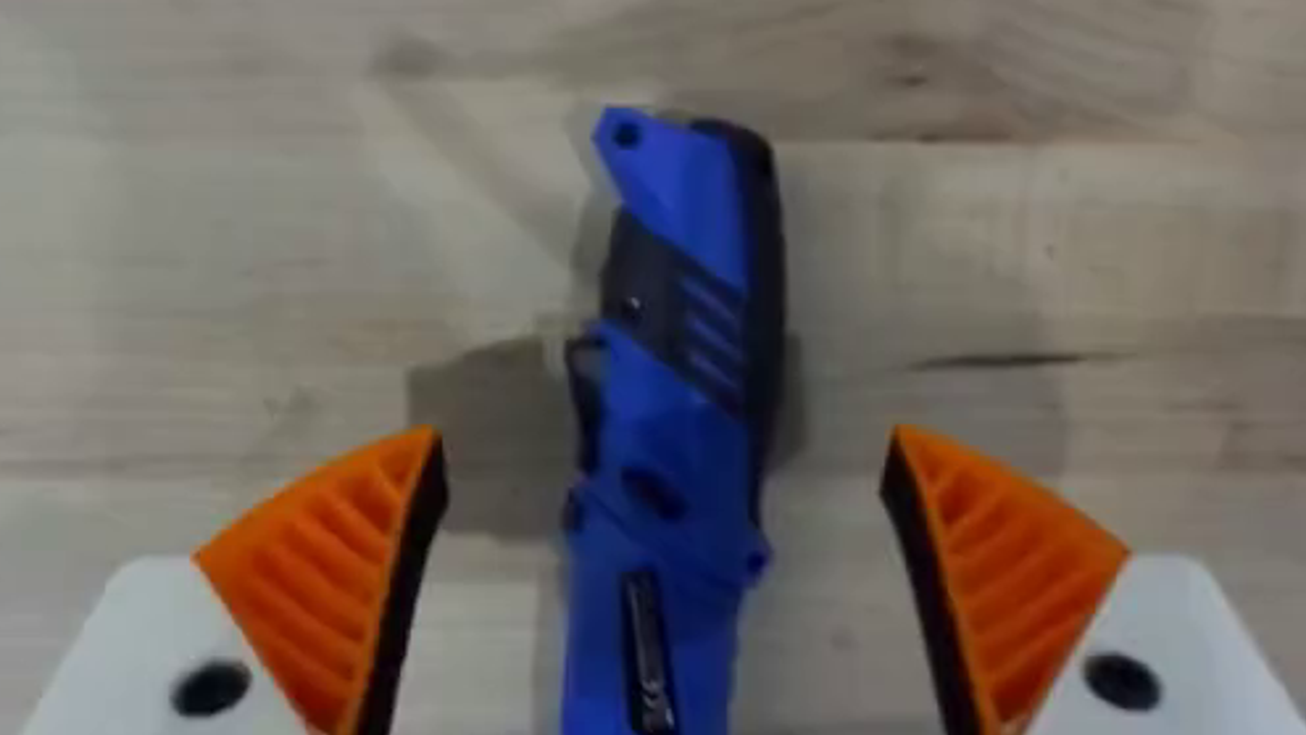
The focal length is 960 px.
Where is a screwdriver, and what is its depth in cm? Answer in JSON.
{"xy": [672, 443], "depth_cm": 23.4}
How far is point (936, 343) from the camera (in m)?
0.281
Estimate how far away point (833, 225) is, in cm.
27.2
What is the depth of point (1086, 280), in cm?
28.0
